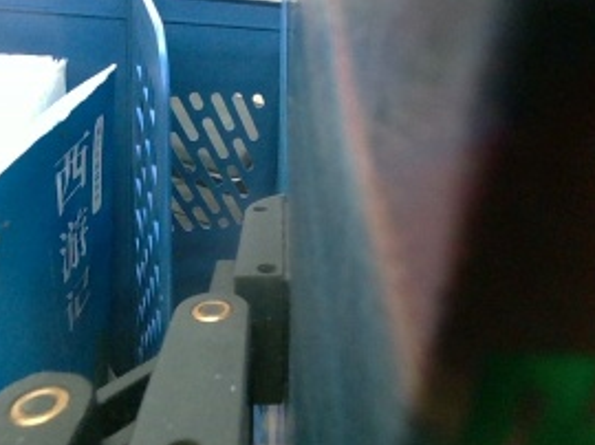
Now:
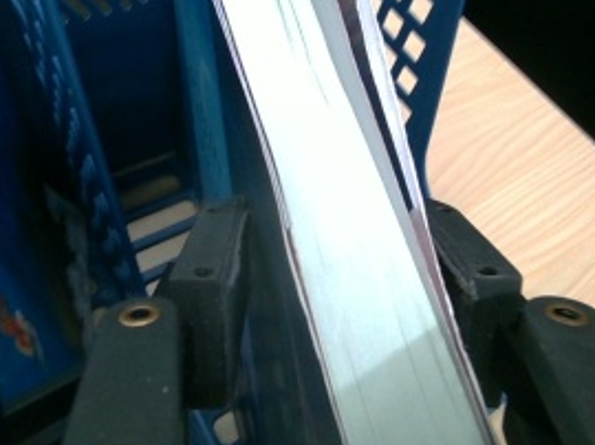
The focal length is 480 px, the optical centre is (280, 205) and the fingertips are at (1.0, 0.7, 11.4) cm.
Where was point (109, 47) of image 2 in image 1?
[200, 253]
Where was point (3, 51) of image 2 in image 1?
[114, 250]
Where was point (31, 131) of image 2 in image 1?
[114, 316]
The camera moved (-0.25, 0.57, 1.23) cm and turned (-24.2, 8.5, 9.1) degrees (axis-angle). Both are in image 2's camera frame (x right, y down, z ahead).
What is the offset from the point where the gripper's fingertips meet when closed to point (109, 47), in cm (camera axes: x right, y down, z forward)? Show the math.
In image 1: (200, 253)
Lens distortion: small, but there's too little parallax to triangulate reliably
Depth: about 25.9 cm
Right of the camera = (x - centre x) * depth / focal length = (109 - 280) * 25.9 / 480 = -9.2 cm
Down from the camera = (y - centre y) * depth / focal length = (47 - 205) * 25.9 / 480 = -8.5 cm
From the fingertips = (right, down, depth) - fingertips = (-9.2, -8.5, 25.9) - (1.0, 0.7, 11.4) = (-10.2, -9.2, 14.5) cm
Between the fingers? no
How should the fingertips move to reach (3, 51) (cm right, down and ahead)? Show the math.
In image 1: (114, 250)
Lens distortion: small, but there's too little parallax to triangulate reliably
Depth: about 20.6 cm
Right of the camera = (x - centre x) * depth / focal length = (3 - 280) * 20.6 / 480 = -11.9 cm
Down from the camera = (y - centre y) * depth / focal length = (51 - 205) * 20.6 / 480 = -6.6 cm
From the fingertips = (right, down, depth) - fingertips = (-11.9, -6.6, 20.6) - (1.0, 0.7, 11.4) = (-12.9, -7.3, 9.2) cm
Between the fingers? no
